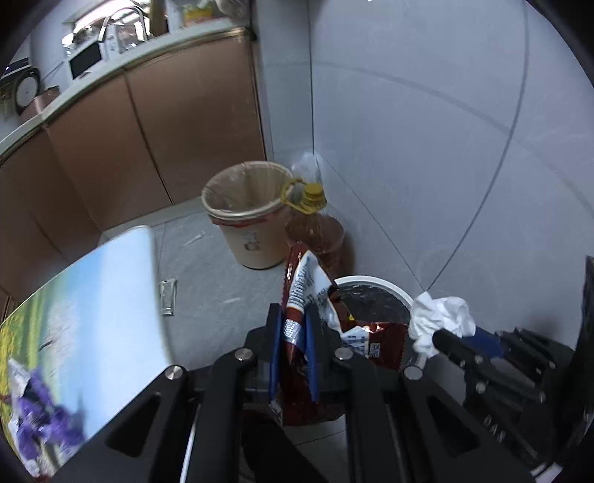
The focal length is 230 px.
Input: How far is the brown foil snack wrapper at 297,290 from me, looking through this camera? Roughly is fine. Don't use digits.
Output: twelve centimetres
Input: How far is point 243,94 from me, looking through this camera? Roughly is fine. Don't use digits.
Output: sixty-seven centimetres
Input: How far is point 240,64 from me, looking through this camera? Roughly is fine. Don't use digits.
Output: fifty-eight centimetres
